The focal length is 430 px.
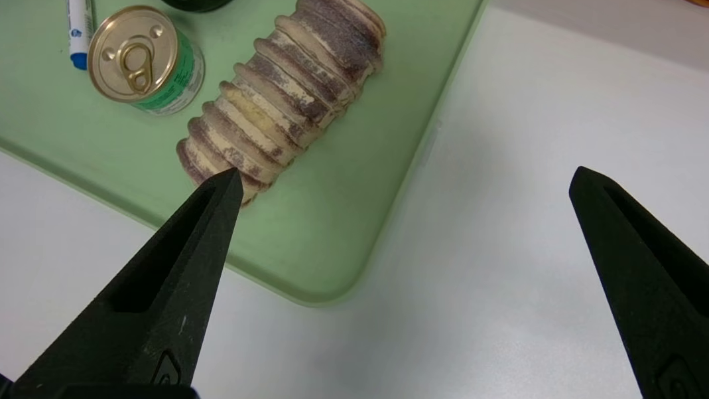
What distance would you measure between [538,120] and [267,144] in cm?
16.7

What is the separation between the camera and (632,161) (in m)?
0.25

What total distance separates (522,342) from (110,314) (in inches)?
9.11

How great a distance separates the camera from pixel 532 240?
0.832 feet

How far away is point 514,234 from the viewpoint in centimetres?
25.6

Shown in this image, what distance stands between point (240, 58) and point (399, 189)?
0.487 ft

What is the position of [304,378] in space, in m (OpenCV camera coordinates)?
(-0.031, 0.111, 0.269)

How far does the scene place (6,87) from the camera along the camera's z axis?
0.34 metres

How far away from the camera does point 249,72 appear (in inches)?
10.06

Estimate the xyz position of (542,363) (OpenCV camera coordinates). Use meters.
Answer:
(0.108, 0.094, 0.243)

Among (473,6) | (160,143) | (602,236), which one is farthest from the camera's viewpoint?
(160,143)

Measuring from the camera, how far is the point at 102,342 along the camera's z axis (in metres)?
0.07

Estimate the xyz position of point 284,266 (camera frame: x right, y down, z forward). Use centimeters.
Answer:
(-4.5, 4.3, 28.0)

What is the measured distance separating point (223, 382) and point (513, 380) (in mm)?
179

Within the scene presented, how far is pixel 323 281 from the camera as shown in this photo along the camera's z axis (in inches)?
10.78

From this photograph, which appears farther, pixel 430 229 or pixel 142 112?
pixel 142 112

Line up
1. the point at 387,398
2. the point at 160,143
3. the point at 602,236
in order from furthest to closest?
the point at 160,143, the point at 387,398, the point at 602,236

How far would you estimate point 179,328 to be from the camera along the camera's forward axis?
0.08 metres

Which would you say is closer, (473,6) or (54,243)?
(473,6)

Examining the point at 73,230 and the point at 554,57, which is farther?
the point at 73,230

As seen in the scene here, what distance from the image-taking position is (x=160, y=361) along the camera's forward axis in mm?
74

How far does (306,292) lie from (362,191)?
0.07 meters

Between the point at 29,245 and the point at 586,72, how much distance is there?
403 millimetres
